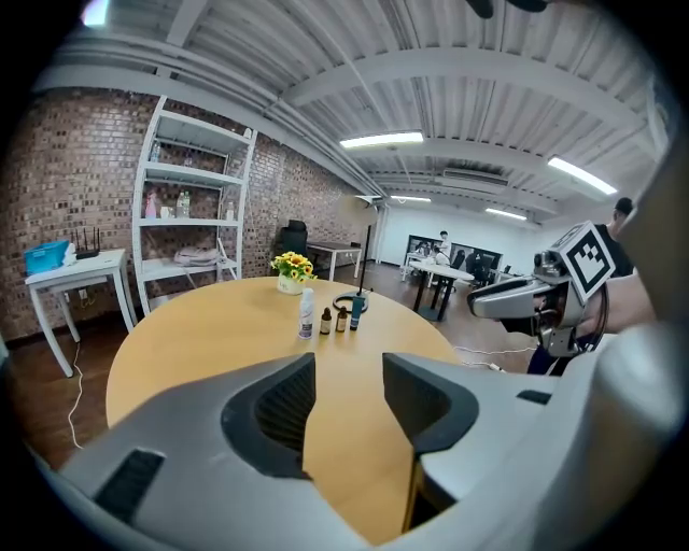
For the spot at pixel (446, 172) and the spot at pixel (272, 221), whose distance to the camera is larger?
spot at pixel (446, 172)
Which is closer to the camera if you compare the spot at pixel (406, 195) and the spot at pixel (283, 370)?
spot at pixel (283, 370)
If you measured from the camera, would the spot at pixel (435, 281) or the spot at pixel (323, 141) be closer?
spot at pixel (323, 141)
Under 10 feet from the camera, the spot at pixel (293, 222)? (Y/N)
Y
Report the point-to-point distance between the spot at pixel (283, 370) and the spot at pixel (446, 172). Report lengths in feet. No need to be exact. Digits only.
14
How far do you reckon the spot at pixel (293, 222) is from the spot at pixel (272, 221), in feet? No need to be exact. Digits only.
1
